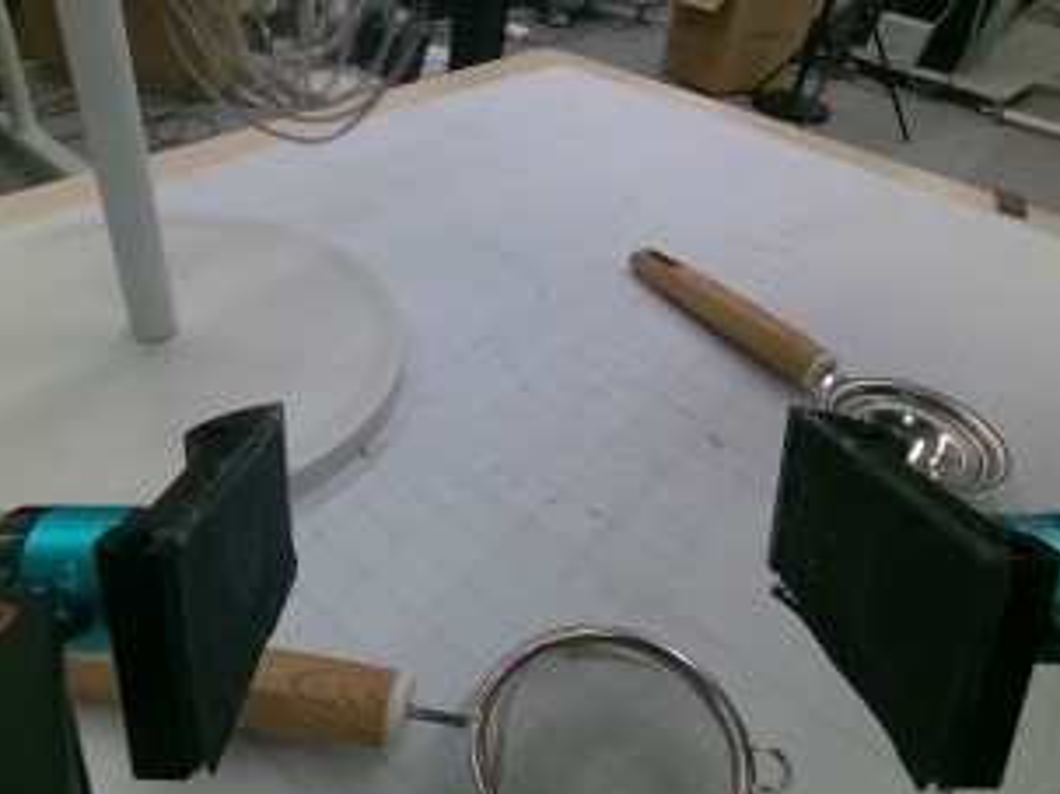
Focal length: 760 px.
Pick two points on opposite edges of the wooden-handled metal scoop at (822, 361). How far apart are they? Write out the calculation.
Real span ≈ 19.7 cm
Endpoints: (644, 248), (1004, 478)
Apparent span = √((1004 - 644)² + (478 - 248)²) = 427 px
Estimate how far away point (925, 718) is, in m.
0.075
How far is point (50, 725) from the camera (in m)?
0.051
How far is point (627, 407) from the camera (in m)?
0.327
